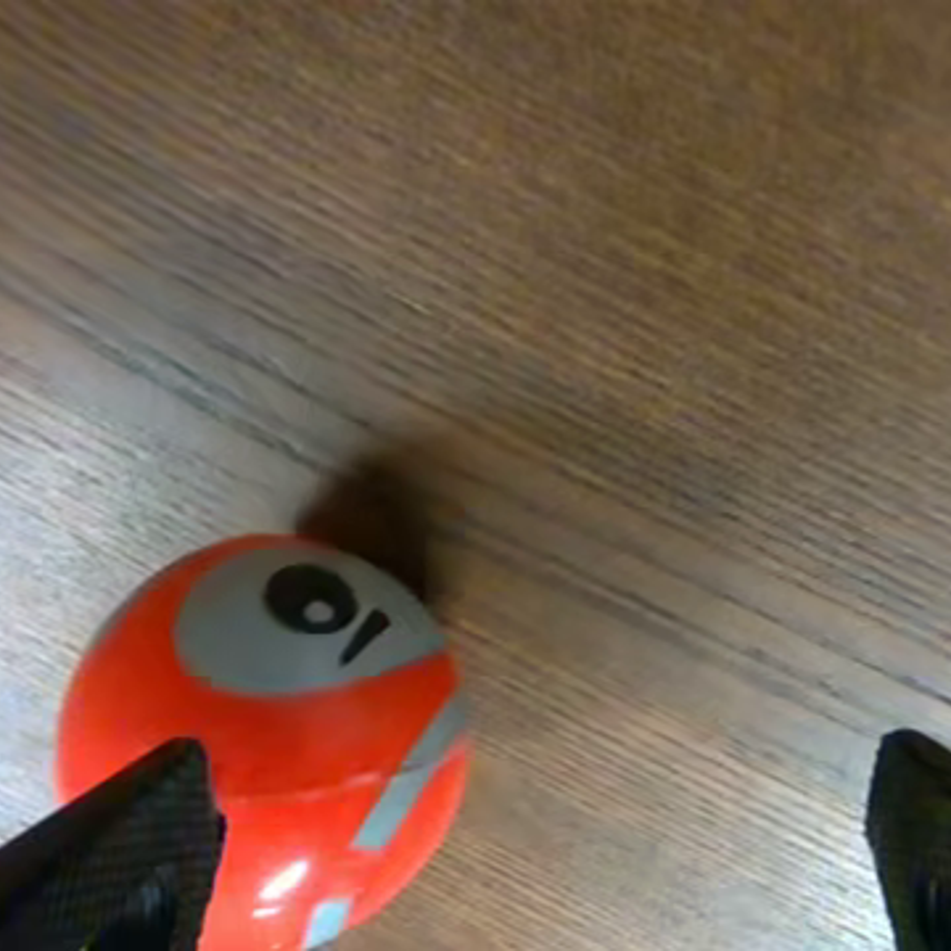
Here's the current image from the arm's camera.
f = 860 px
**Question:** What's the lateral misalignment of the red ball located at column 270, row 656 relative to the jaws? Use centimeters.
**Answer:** Maybe 3.7 cm to the left.

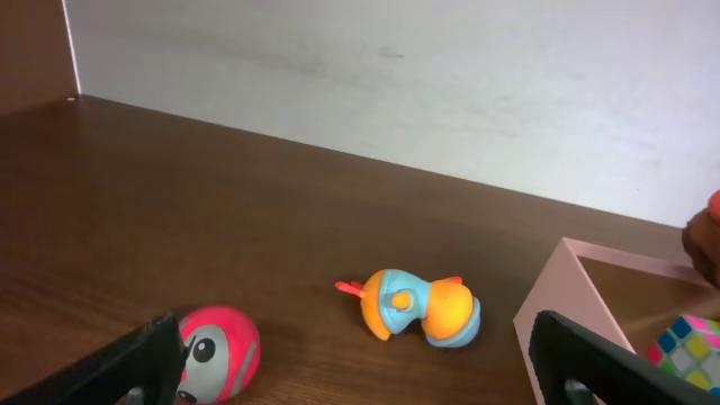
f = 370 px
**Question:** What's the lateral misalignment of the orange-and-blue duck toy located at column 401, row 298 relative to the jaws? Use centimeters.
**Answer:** Maybe 3.1 cm to the right.

